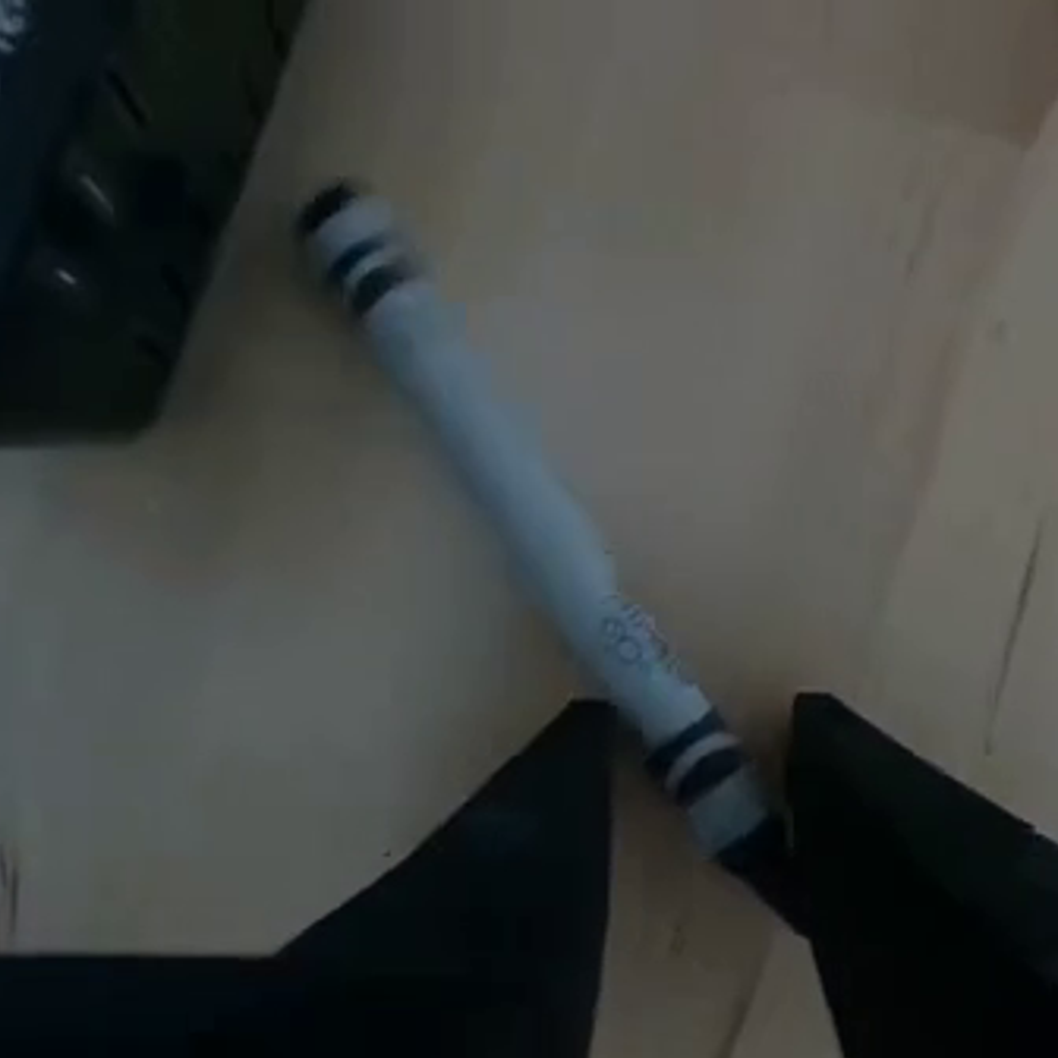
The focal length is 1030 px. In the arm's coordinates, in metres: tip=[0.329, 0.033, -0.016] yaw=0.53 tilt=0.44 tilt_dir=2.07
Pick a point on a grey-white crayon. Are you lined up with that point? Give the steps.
Grey-white crayon: at (700, 766)
Spot straight below the gripper: (701, 745)
Error right in the image ≈ -0.001 m
Error up in the image ≈ 0.000 m
Image right, in the arm's axes = (cos(yaw), sin(yaw)) = (cos(0.53), sin(0.53)) = (0.863, 0.506)
Image up, in the arm's axes = (-sin(yaw), cos(yaw)) = (-0.506, 0.863)
Move = error right · image right + error up · image up = -0.001 · (0.863, 0.506) + 0.000 · (-0.506, 0.863) = (-0.001, -0.001) m
Target = tip + move = (0.329, 0.033) + (-0.001, -0.001) = (0.328, 0.032) m
Distance to move = √((-0.001)² + (-0.001)²) = 0.001 m
Lined up (within 0.02 m)? 0.001 < 0.02, so yes
